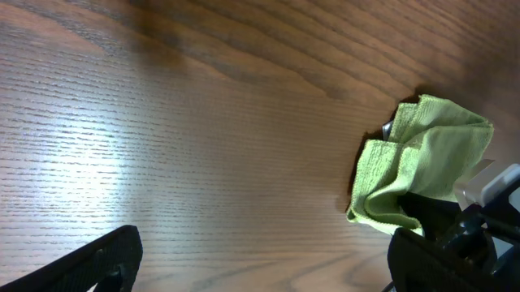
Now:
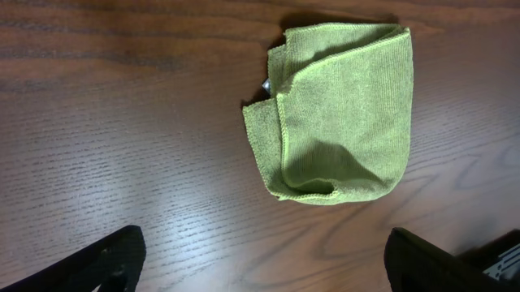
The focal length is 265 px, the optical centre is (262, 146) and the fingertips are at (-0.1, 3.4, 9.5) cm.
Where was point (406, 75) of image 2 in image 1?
[479, 159]
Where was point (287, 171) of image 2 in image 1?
[371, 201]
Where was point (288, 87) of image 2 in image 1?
[419, 145]
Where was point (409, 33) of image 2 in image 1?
[492, 129]
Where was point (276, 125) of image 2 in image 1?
[386, 164]
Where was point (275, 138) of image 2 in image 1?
[377, 172]
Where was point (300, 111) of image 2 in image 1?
[409, 164]
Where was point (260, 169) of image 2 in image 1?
[353, 192]
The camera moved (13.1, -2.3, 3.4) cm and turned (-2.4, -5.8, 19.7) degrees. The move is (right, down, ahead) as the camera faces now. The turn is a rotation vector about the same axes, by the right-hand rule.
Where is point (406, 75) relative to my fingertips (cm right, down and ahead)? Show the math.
In image 1: (479, 159)
Lens distortion: small
With the camera's turn undone = (479, 159) rotated by (2.4, 5.8, -19.7) degrees = (517, 63)
Disparity in x = 517 - 406 = 111 px
Pixels from centre = 517 - 262 = 255 px
Depth = (focal length × move right - pixels from centre × move ahead) / disparity = (265 × 13.1 - 255 × 3.4) / 111 = (3471.5 - 867) / 111 = 2604.5 / 111 = 23.5 cm
Right of the camera ≈ 13.0 cm
Down from the camera ≈ -6.3 cm
From the fingertips = (right, down, depth) - fingertips = (13.0, -6.3, 23.5) - (-0.1, 3.4, 9.5) = (13.1, -9.7, 14.0) cm
Between the fingers? no
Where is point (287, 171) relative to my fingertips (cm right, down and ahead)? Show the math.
In image 1: (371, 201)
Lens distortion: small
With the camera's turn undone = (371, 201) rotated by (2.4, 5.8, -19.7) degrees = (414, 146)
Disparity in x = 414 - 287 = 127 px
Pixels from centre = 414 - 262 = 152 px
Depth = (focal length × move right - pixels from centre × move ahead) / disparity = (265 × 13.1 - 152 × 3.4) / 127 = (3471.5 - 516.8) / 127 = 2954.7 / 127 = 23.3 cm
Right of the camera = (x - centre x) × depth / focal length = (287 - 262) × 23.3 / 265 = 2.2 cm
Down from the camera = (y - centre y) × depth / focal length = (171 - 146) × 23.3 / 265 = 2.2 cm
From the fingertips = (right, down, depth) - fingertips = (2.2, 2.2, 23.3) - (-0.1, 3.4, 9.5) = (2.3, -1.2, 13.8) cm
Between the fingers? no
